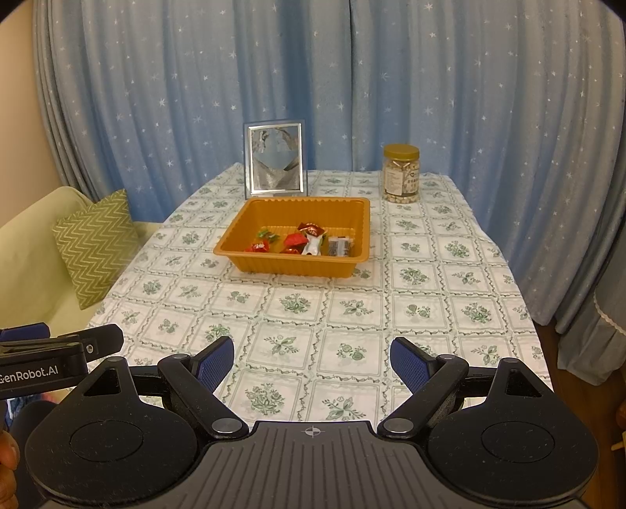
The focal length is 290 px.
### So how far away from us is the surface at (195, 161) in this picture?
Depth: 106.5 centimetres.

### Based on this photo, what's the distance between the surface at (223, 87) and the surface at (109, 103)?
approx 60.0 centimetres

### Estimate the camera's range to the surface at (109, 103).
The camera is 90.5 centimetres from the surface at (109, 103).

### Report the depth value at the surface at (442, 215).
I'd estimate 66.2 centimetres.

### How far does the surface at (230, 150) lie from the point of view of this shot?
100.9 centimetres.

### Hey, which is nearer the camera, the surface at (223, 87) or the surface at (400, 300)?
the surface at (400, 300)

### Find the depth of the surface at (495, 316).
Estimated at 41.0 centimetres.

